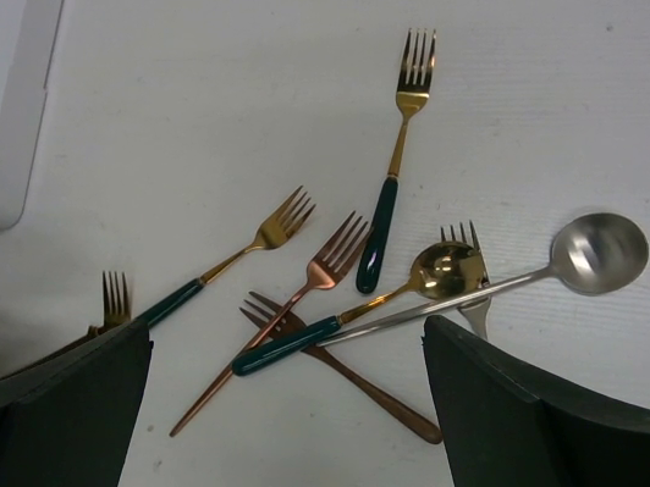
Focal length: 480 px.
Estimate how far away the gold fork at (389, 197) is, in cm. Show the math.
Physical size ≈ 20.0 cm
Opposite edges: (370, 292), (425, 30)
Size in the image = √((425 - 370)² + (292 - 30)²) = 268 px
Distance = focal length × physical size / size in the image = 480 × 20.0 / 268 = 35.8 cm
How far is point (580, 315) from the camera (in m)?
0.301
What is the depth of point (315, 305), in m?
0.348
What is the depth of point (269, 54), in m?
0.390
